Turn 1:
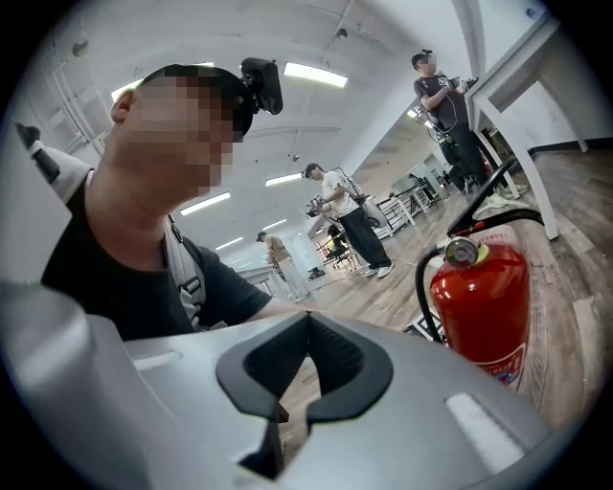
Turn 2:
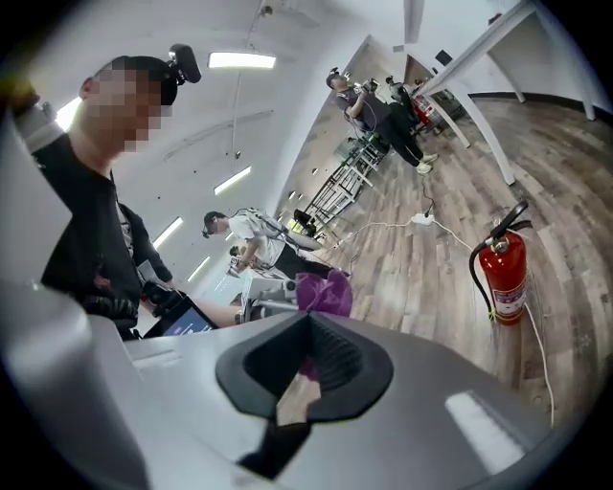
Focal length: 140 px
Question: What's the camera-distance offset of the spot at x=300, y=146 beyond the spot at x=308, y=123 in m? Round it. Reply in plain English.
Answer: About 0.6 m further away.

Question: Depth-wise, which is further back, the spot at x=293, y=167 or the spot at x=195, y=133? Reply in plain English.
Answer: The spot at x=293, y=167 lies farther out.

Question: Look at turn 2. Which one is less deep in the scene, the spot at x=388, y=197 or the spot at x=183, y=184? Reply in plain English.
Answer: The spot at x=388, y=197 is nearer.

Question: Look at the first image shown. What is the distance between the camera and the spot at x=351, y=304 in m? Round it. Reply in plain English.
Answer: Somewhere near 1.2 m.

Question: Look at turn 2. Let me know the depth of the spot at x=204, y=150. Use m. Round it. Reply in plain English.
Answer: It's roughly 2.5 m from the lens.

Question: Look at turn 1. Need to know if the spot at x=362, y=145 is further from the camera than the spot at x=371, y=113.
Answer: yes

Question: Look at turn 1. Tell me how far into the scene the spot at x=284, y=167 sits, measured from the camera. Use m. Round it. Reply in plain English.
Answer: The depth is 4.3 m.

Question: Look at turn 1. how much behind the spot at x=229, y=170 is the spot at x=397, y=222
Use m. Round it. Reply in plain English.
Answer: Roughly 0.7 m.

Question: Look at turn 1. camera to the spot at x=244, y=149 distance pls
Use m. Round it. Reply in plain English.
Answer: About 2.9 m from the camera.

